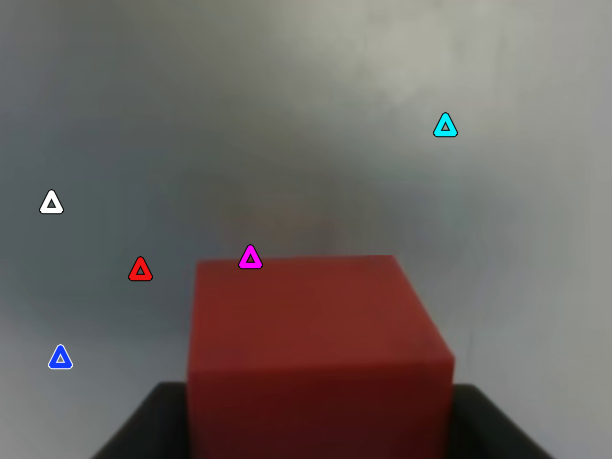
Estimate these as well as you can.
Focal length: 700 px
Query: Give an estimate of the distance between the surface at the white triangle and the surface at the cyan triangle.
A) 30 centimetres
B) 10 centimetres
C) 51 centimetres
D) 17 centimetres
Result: B
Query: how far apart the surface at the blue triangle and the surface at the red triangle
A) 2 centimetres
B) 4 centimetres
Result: B
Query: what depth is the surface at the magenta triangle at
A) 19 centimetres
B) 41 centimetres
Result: A
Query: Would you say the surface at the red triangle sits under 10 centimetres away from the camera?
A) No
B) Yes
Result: A
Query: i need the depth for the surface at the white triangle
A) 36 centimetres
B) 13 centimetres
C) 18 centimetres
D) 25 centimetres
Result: C
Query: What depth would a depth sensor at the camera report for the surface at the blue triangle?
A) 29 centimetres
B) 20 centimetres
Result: B
